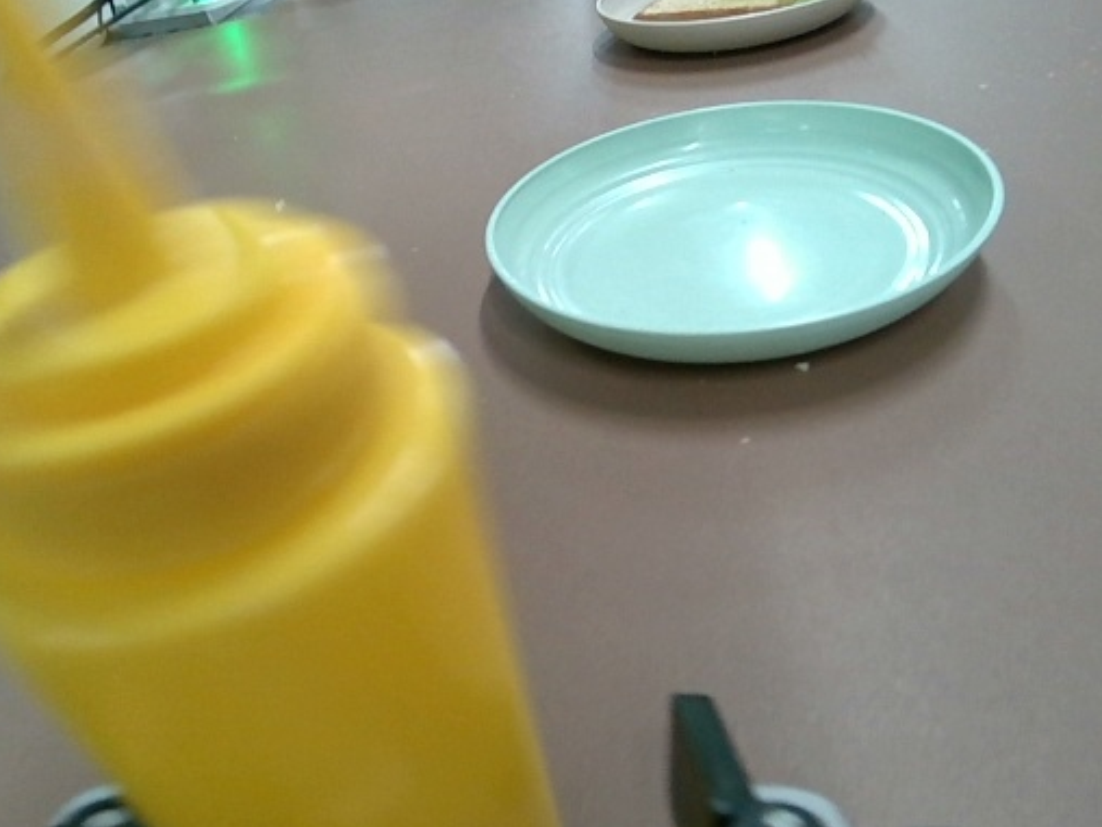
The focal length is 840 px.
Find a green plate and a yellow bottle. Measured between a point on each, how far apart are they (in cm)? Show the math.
Green plate: pixel (742, 231), depth ≈ 35.7 cm
Yellow bottle: pixel (218, 535), depth ≈ 6.3 cm
Offset across the image ≈ 14.3 cm
Depth offset = 35.7 - 6.3 = 29.4 cm
Straight-line distance = sqrt(offset across the image^2 + depth offset^2) = sqrt(14.3^2 + 29.4^2) = 32.7 cm
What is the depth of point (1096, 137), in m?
0.374
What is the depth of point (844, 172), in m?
0.373
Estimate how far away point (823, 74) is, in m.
0.496
